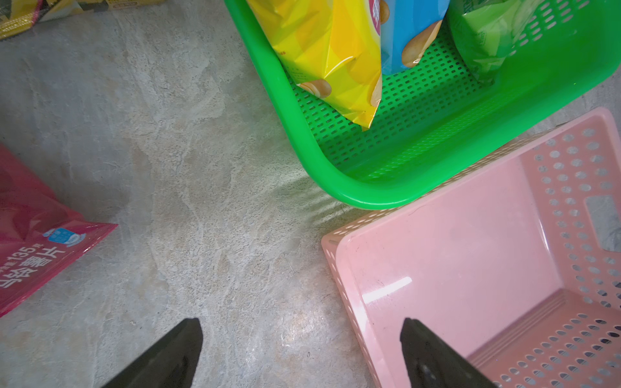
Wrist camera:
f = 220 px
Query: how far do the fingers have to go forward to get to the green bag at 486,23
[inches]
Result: 7.4 in.
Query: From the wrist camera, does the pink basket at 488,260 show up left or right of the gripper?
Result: Right.
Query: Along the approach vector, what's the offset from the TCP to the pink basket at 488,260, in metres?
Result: 0.157 m.
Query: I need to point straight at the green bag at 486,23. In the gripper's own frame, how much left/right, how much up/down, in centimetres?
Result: Right: 17.0 cm; up: 13.5 cm.
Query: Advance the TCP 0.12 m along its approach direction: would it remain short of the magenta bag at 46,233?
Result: No.
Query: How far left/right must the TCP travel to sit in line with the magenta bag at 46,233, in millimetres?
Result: Left: 170 mm.
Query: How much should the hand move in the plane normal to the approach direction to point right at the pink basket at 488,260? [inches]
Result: Right: 9.5 in; down: 4.1 in.
